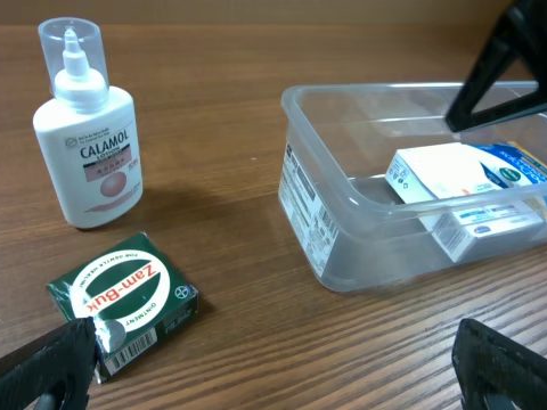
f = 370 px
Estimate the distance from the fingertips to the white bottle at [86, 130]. roughly 18.4 cm
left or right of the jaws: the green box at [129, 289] left
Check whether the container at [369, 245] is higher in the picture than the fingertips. yes
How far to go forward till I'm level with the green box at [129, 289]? roughly 10.1 cm
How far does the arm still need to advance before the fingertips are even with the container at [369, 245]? roughly 12.1 cm
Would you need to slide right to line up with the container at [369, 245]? yes
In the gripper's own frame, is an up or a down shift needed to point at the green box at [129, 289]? down
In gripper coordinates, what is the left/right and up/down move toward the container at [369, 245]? 5.6 cm right and 4.8 cm down
